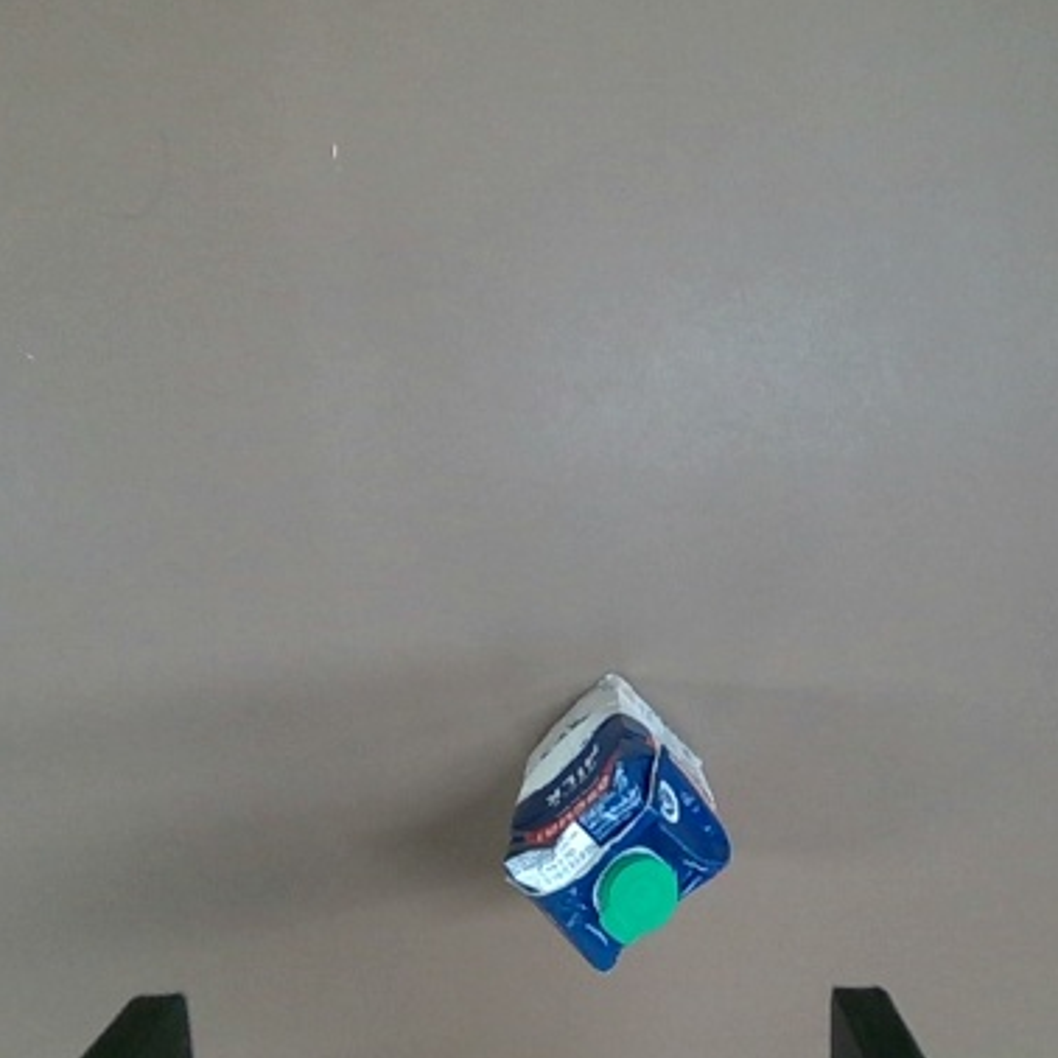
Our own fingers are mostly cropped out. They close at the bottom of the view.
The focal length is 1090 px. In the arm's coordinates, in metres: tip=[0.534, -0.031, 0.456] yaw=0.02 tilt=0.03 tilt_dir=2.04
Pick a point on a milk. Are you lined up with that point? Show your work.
Milk: at (622, 857)
Spot straight below the gripper: (566, 645)
Gap right in the picture ~ 0.025 m
Gap up in the picture ~ -0.061 m
Picture right, in the arm's axes = (cos(yaw), sin(yaw)) = (cos(0.02), sin(0.02)) = (1.000, 0.020)
Picture up, in the arm's axes = (-sin(yaw), cos(yaw)) = (-0.020, 1.000)
Move = gap right * picture right + gap up * picture up = 0.025 * (1.000, 0.020) + (-0.061) * (-0.020, 1.000) = (0.026, -0.060) m
Target = tip + move = (0.534, -0.031) + (0.026, -0.060) = (0.560, -0.091) m
Distance to move = sqrt(0.026**2 + (-0.060)**2) = 0.065 m
Lined up (within 0.02 m)? 0.065 >= 0.02, so no
